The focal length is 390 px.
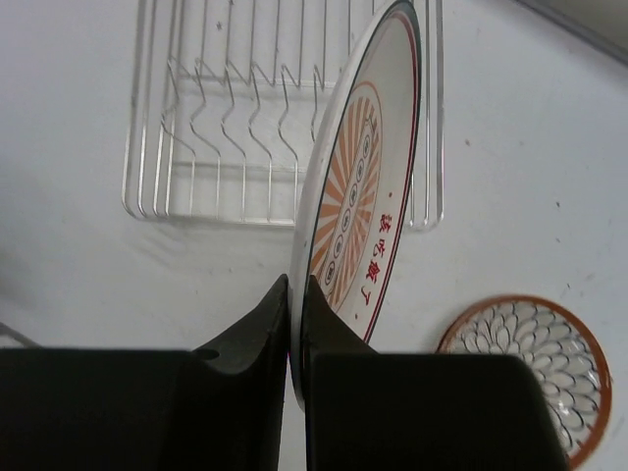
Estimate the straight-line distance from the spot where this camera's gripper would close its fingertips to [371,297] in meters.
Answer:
0.087

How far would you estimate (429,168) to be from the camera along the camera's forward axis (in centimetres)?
49.2

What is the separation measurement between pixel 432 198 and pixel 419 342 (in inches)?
7.11

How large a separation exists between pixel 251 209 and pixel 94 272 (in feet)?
0.656

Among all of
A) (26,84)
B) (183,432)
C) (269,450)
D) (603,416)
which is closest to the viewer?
(183,432)

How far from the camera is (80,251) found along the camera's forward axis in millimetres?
454

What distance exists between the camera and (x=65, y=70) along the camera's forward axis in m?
0.477

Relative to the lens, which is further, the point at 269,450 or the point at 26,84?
the point at 26,84

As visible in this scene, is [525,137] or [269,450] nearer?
[269,450]

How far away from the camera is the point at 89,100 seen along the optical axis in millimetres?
475

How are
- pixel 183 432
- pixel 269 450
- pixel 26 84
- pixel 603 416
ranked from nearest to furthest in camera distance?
pixel 183 432 → pixel 269 450 → pixel 603 416 → pixel 26 84

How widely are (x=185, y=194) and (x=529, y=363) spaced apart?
0.462 m

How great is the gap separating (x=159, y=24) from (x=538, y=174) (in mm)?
530

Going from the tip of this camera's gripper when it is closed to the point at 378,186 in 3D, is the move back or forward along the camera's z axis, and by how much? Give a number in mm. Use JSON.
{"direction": "forward", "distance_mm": 53}

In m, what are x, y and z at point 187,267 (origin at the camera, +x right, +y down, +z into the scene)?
(-0.151, 0.031, 0.460)

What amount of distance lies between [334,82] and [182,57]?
0.198 m

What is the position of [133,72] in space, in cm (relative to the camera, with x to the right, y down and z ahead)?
(-22.9, -21.5, 48.2)

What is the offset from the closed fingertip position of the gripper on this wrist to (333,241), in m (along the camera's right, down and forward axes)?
(0.014, -0.016, 0.009)

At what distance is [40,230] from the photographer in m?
0.454

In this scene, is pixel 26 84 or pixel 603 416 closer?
pixel 603 416

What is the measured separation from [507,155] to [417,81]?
362 millimetres

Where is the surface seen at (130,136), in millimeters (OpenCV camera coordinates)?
(-227, -130, 473)

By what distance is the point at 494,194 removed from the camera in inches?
19.43

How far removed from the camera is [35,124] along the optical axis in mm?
467

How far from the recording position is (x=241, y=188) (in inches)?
18.69

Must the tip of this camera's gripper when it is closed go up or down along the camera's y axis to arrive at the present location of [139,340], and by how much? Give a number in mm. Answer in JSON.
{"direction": "down", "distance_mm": 100}

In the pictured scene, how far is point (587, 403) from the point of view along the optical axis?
0.440 metres
